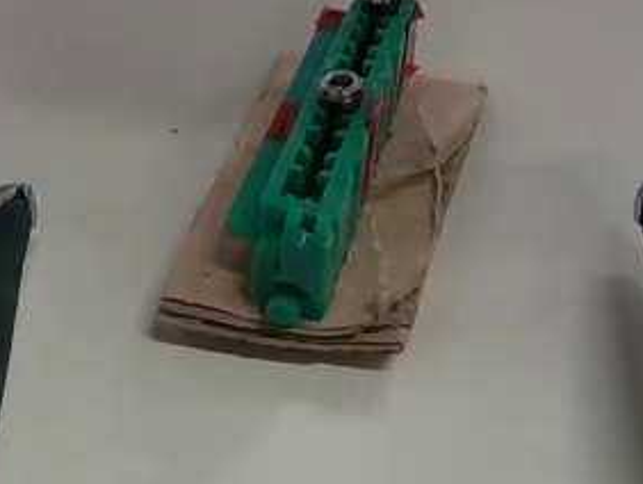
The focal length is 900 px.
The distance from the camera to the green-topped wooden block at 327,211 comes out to 0.094 m.
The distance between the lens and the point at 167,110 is 0.121 m.
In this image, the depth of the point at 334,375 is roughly 0.097 m.
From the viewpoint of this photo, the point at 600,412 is 0.096 m away.
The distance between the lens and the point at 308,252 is 0.092 m.
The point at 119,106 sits 0.121 m from the camera.
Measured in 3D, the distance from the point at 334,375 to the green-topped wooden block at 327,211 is 0.018 m.
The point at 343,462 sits 0.091 m from the camera.
